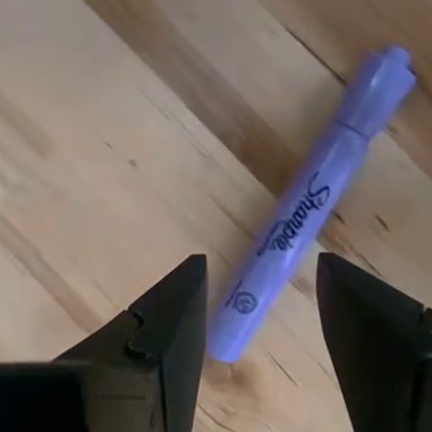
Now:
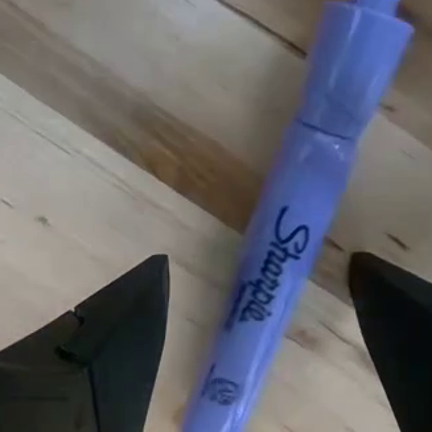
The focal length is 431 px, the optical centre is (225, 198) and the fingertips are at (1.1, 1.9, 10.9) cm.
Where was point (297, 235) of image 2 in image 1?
[322, 193]
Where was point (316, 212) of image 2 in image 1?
[337, 180]
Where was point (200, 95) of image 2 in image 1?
[271, 97]
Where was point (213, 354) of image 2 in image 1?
[243, 272]
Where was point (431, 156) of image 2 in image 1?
[414, 167]
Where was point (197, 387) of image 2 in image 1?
[225, 297]
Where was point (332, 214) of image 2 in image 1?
[346, 186]
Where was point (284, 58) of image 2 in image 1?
[330, 83]
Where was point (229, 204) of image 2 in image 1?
[271, 175]
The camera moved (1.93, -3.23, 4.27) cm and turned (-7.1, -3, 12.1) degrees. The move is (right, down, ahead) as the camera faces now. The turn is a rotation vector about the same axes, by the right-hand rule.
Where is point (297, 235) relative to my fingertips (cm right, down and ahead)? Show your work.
In image 1: (322, 193)
Lens distortion: small
With the camera's turn undone = (322, 193) rotated by (7.1, 3, -12.1) degrees = (338, 116)
Shift in y = 116 − 235 = -119 px
Pixels from centre = 116 − 198 = -82 px
Depth = (focal length × move down − pixels from centre × move ahead) ÷ shift = (431 × (-3.23) − (-82) × 4.27) ÷ (-119) = (-1392.13 − (-350.14)) ÷ (-119) = -1041.99 ÷ (-119) = 8.8 cm
Right of the camera = (x − centre x) × depth ÷ focal length = (297 − 225) × 8.8 ÷ 431 = 1.5 cm
Down from the camera = (y − centre y) × depth ÷ focal length = (235 − 198) × 8.8 ÷ 431 = 0.8 cm
Offset = (right, down, depth) − fingertips = (1.5, 0.8, 8.8) − (1.1, 1.9, 10.9) = (0.4, -1.1, -2.1) cm
Would the fingertips close on that exact spot? maybe
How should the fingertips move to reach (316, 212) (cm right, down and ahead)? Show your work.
In image 1: (337, 180)
Lens distortion: small
With the camera's turn undone = (337, 180) rotated by (7.1, 3, -12.1) degrees = (351, 99)
Shift in y = 99 − 212 = -113 px
Pixels from centre = 99 − 198 = -99 px
Depth = (focal length × move down − pixels from centre × move ahead) ÷ shift = (431 × (-3.23) − (-99) × 4.27) ÷ (-113) = (-1392.13 − (-422.73)) ÷ (-113) = -969.4 ÷ (-113) = 8.6 cm
Right of the camera = (x − centre x) × depth ÷ focal length = (316 − 225) × 8.6 ÷ 431 = 1.8 cm
Down from the camera = (y − centre y) × depth ÷ focal length = (212 − 198) × 8.6 ÷ 431 = 0.3 cm
Offset = (right, down, depth) − fingertips = (1.8, 0.3, 8.6) − (1.1, 1.9, 10.9) = (0.7, -1.6, -2.3) cm
Would the fingertips close on that exact spot? no
